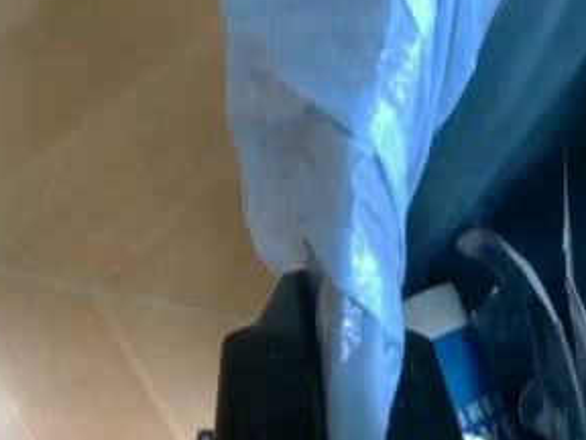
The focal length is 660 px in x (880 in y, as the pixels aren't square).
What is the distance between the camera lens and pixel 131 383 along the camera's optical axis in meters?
0.790

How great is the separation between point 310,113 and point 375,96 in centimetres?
1.3

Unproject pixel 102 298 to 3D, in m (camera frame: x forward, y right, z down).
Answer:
(0.802, -0.230, 0.073)

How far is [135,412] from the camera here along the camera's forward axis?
783 millimetres

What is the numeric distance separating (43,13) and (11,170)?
0.166 meters

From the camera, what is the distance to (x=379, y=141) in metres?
0.123

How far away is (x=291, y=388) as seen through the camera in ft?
0.373

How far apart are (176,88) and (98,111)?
10.7 centimetres

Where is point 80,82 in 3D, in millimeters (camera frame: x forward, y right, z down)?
(860, -270, -129)

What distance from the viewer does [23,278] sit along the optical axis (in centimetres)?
77.5

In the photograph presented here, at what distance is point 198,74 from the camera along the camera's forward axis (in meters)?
0.925

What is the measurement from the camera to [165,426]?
79.1 cm

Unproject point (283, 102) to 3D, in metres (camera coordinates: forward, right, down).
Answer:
(0.134, -0.002, -0.017)

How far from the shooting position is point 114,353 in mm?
791

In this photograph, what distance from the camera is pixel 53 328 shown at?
773 millimetres
